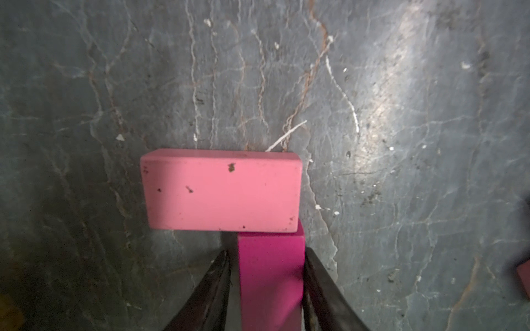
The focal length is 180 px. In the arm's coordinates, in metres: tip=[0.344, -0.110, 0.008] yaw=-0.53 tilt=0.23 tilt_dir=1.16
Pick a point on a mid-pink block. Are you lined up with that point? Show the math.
Mid-pink block: pixel (271, 253)
Where the gripper would land: (264, 263)
Gap right in the image ≈ 0.003 m
Gap up in the image ≈ 0.018 m
Image right, in the arm's axes = (cos(yaw), sin(yaw)) = (cos(-0.53), sin(-0.53)) = (0.863, -0.506)
Image up, in the arm's axes = (-sin(yaw), cos(yaw)) = (0.506, 0.863)
Move = gap right × image right + gap up × image up = 0.003 × (0.863, -0.506) + 0.018 × (0.506, 0.863) = (0.012, 0.014) m
Target = tip + move = (0.344, -0.110) + (0.012, 0.014) = (0.356, -0.096) m
Length of the move = √(0.012² + 0.014²) = 0.018 m
Lined up (within 0.02 m)? 0.018 < 0.02, so yes
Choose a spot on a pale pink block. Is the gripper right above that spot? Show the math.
Pale pink block: pixel (208, 190)
Where the gripper would land: (264, 263)
Gap right in the image ≈ -0.021 m
Gap up in the image ≈ 0.044 m
Image right, in the arm's axes = (cos(yaw), sin(yaw)) = (cos(-0.53), sin(-0.53)) = (0.863, -0.506)
Image up, in the arm's axes = (-sin(yaw), cos(yaw)) = (0.506, 0.863)
Move = gap right × image right + gap up × image up = -0.021 × (0.863, -0.506) + 0.044 × (0.506, 0.863) = (0.004, 0.049) m
Target = tip + move = (0.344, -0.110) + (0.004, 0.049) = (0.348, -0.061) m
Length of the move = √(0.004² + 0.049²) = 0.049 m
Lined up (within 0.02 m)? 0.049 ≥ 0.02, so no
